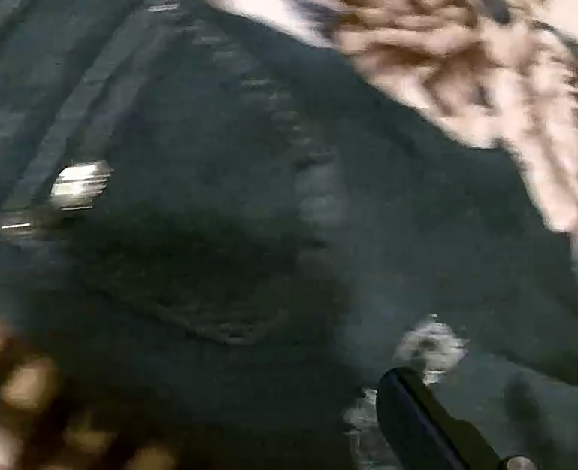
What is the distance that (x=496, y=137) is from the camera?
0.976ft

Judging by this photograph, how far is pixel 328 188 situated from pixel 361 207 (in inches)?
0.76

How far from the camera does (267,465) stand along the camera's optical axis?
18.5 cm

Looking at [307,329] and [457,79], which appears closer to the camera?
[307,329]

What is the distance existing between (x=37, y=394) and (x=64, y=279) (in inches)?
1.98

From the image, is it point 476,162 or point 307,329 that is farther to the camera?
point 476,162

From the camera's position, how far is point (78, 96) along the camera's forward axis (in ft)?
0.588

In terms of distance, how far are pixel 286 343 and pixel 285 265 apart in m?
0.033

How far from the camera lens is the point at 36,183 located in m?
0.168

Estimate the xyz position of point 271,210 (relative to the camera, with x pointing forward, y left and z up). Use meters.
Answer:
(0.197, 0.007, 0.010)

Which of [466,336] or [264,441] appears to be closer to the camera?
[264,441]

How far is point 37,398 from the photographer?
0.158m

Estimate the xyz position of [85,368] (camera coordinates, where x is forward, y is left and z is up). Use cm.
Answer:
(16.6, 8.0, -5.5)

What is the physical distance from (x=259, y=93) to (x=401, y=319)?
0.413ft

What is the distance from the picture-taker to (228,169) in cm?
19.4

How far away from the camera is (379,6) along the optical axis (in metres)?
0.287

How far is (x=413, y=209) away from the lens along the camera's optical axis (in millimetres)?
229
